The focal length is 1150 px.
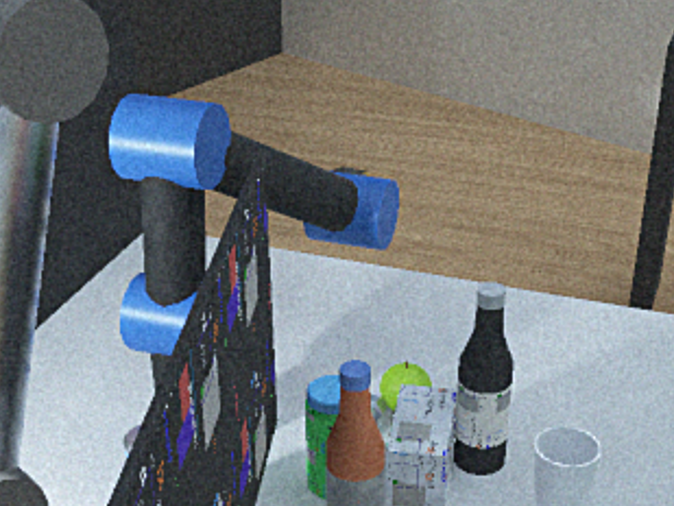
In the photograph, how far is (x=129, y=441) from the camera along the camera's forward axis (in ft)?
3.812

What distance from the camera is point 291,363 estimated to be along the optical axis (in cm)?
152.8

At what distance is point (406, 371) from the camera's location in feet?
4.601

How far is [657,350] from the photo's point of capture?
1.547 m

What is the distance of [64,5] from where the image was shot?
852 mm

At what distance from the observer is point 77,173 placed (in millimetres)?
1655

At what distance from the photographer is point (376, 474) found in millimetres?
1140
